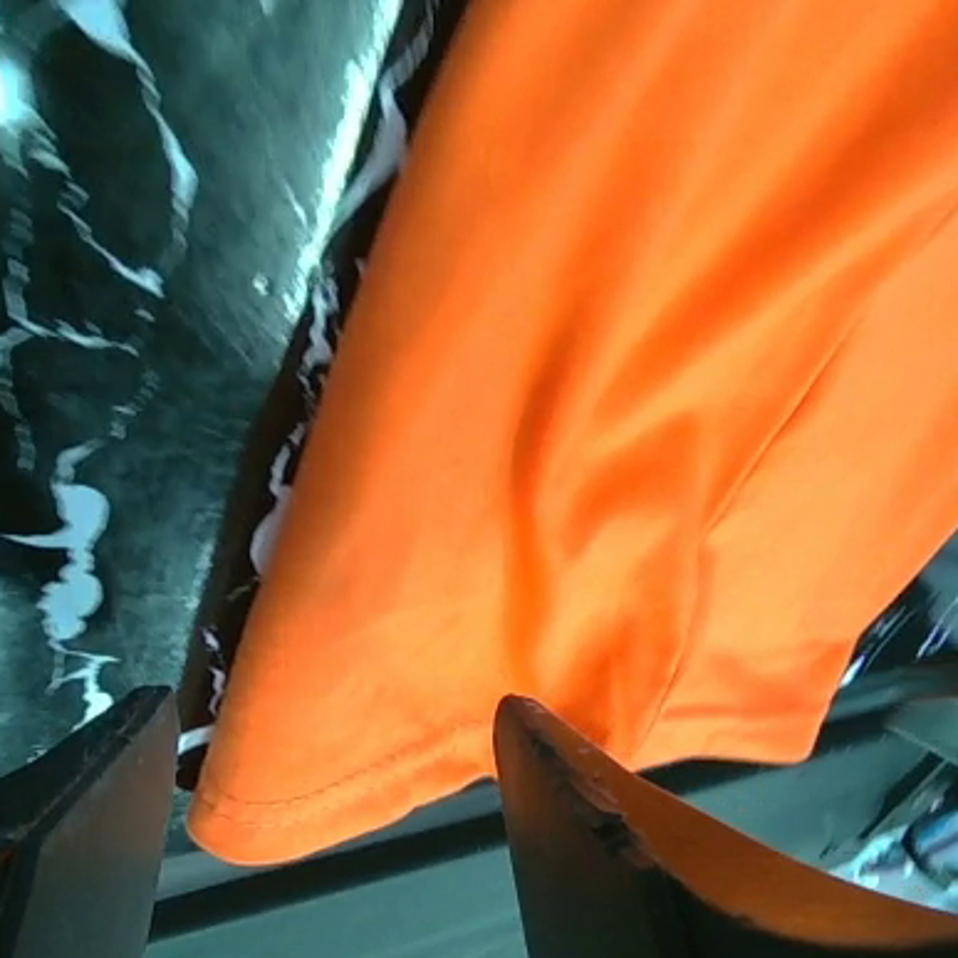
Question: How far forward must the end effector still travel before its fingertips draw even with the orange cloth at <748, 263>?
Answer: Roughly 5.5 cm

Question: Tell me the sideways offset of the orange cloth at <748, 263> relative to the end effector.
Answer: 6.5 cm to the right

